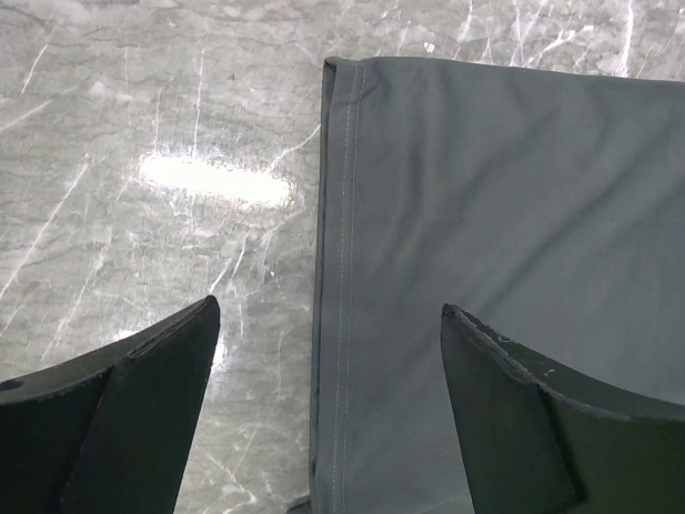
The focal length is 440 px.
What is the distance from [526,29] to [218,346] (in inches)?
11.62

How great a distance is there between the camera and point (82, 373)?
0.276 ft

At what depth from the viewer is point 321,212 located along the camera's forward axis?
278 mm

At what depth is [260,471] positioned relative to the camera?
11.07 inches

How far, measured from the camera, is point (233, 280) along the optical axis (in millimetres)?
271

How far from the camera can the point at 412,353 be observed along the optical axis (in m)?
0.293

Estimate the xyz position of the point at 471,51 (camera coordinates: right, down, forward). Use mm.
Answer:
(86, -137, 289)

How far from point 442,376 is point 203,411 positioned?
15.9 cm

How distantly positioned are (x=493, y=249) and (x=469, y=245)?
0.72 inches

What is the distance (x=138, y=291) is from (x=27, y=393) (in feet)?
0.673

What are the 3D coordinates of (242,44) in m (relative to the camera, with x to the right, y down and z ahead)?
(-0.061, -0.129, 0.264)

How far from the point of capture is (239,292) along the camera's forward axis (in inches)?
10.73

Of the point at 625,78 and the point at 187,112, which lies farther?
the point at 625,78

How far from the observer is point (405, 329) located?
0.955ft

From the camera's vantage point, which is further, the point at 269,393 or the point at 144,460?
the point at 269,393

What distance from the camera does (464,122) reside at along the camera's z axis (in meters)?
0.290

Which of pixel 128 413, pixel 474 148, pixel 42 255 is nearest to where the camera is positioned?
pixel 128 413

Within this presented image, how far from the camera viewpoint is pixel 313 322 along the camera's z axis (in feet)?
0.922

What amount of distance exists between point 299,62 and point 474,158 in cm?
13.0

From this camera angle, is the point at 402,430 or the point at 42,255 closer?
the point at 42,255

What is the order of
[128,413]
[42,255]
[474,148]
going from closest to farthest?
[128,413], [42,255], [474,148]

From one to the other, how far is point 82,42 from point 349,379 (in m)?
0.259

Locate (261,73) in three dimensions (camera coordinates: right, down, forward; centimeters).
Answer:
(-5.0, -11.3, 26.7)
